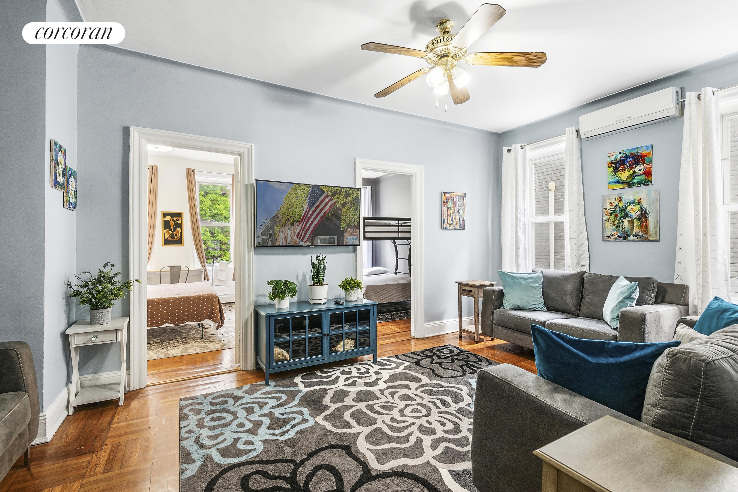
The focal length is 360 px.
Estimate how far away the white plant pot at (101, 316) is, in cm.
259.4
